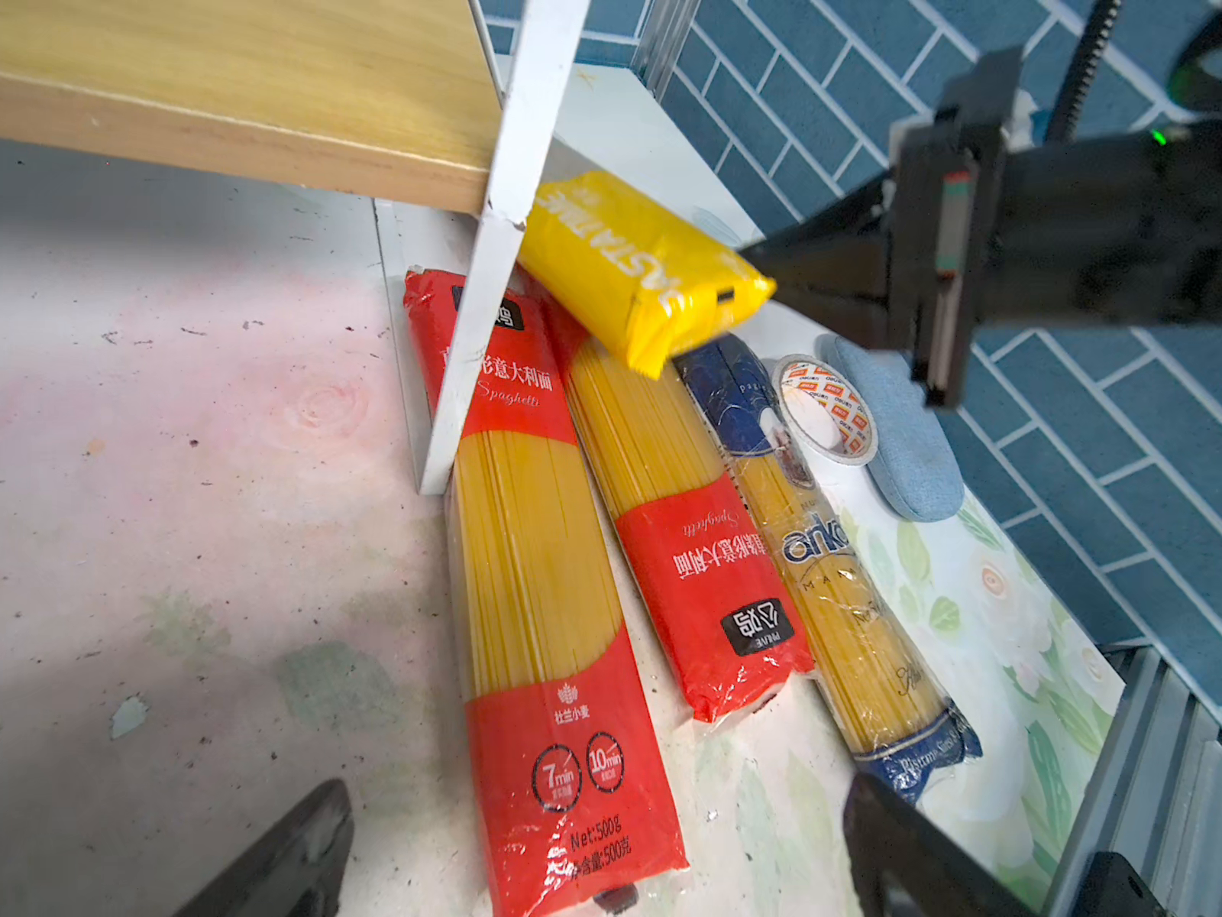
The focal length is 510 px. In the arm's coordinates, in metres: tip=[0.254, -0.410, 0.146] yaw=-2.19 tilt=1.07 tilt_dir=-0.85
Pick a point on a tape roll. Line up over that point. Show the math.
Tape roll: pixel (820, 403)
Where the gripper would land: (479, 803)
Error right in the image: about 0.241 m
Error up in the image: about 0.259 m
Image right, in the arm's axes = (cos(yaw), sin(yaw)) = (cos(-2.19), sin(-2.19)) = (-0.580, -0.814)
Image up, in the arm's axes = (-sin(yaw), cos(yaw)) = (0.814, -0.580)
Move = error right * image right + error up * image up = 0.241 * (-0.580, -0.814) + 0.259 * (0.814, -0.580) = (0.071, -0.346) m
Target = tip + move = (0.254, -0.410) + (0.071, -0.346) = (0.325, -0.756) m
Distance to move = sqrt(0.071^2 + (-0.346)^2) = 0.353 m
Lined up before the move (within 0.02 m)? 0.353 >= 0.02, so no
